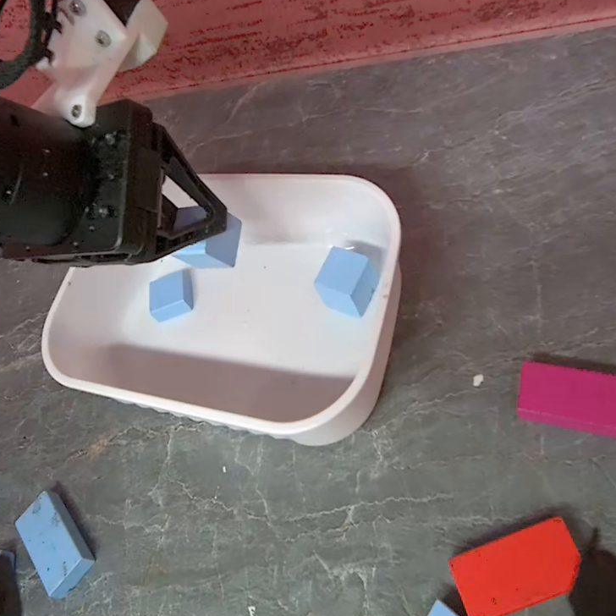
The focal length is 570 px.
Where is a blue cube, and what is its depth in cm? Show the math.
Position in the image: (58, 552)
Endpoints: (31, 506), (75, 584)
Span in pixels = √((75 - 31)² + (584 - 506)²) = 90 px
Actual span ≈ 6.1 cm
Depth = focal length · actual span / span in pixels = 570 · 6.1 / 90 = 38.6 cm
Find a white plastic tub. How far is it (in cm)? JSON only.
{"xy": [267, 365], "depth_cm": 39.9}
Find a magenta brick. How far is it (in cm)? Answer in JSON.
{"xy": [566, 397], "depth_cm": 31.0}
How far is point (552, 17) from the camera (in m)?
0.48
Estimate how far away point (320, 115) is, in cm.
51.2
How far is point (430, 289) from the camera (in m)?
0.39
